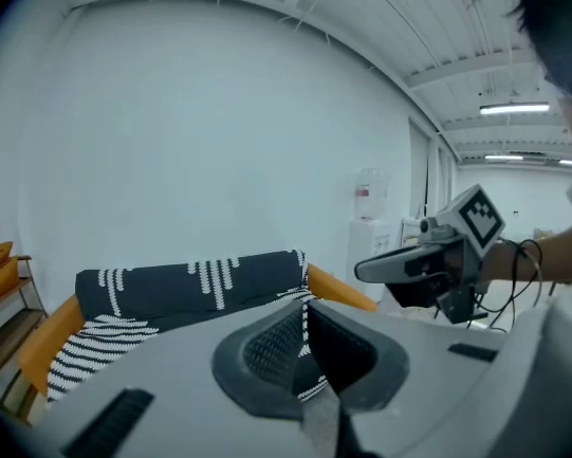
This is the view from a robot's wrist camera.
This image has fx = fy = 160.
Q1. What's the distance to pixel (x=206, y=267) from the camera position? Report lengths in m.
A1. 0.924 meters

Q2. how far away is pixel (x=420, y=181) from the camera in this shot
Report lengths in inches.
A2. 100.3 inches

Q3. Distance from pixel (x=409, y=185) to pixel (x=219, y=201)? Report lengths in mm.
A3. 2672 millimeters

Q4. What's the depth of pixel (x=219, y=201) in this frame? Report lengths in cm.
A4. 96.4 centimeters

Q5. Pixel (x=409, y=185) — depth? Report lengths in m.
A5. 2.058 meters

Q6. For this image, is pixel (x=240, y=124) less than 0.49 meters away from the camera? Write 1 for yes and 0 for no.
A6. 0

